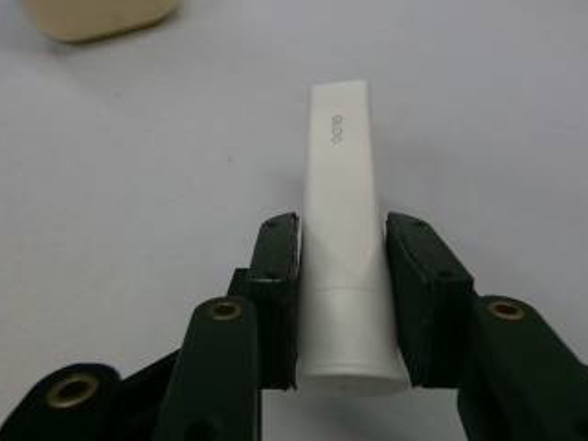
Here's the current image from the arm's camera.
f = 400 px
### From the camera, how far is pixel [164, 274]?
5.6 in from the camera.

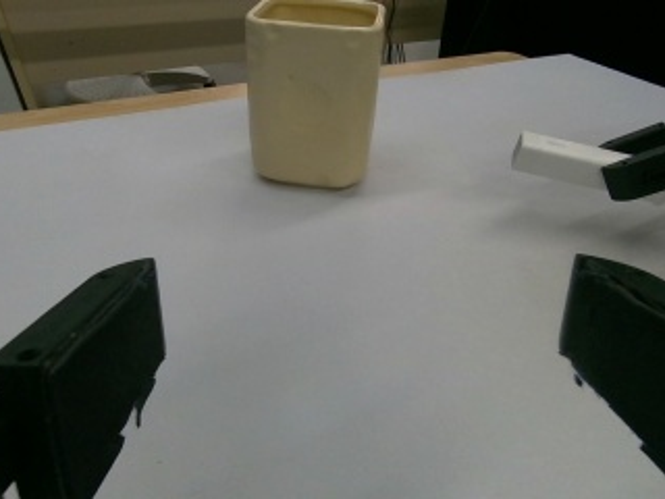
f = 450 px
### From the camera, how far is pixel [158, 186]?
12.5 in from the camera.

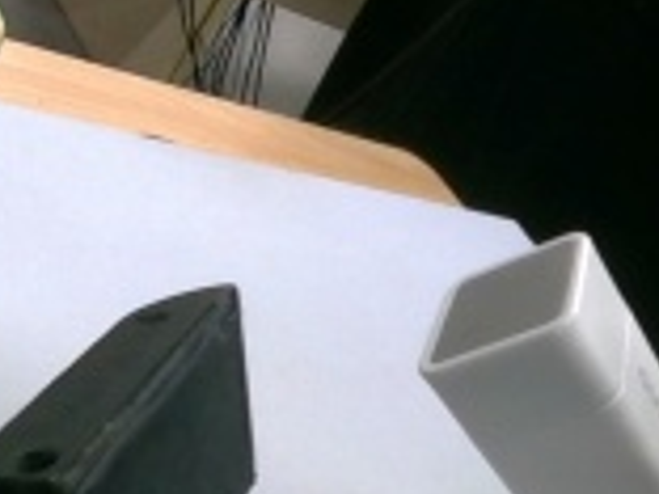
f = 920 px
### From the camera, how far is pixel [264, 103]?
83.8 in from the camera.

